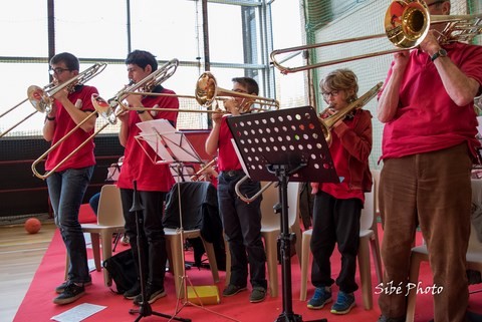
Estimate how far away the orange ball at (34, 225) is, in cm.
681.6
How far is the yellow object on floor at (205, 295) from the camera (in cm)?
311.5
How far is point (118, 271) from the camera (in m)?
3.475
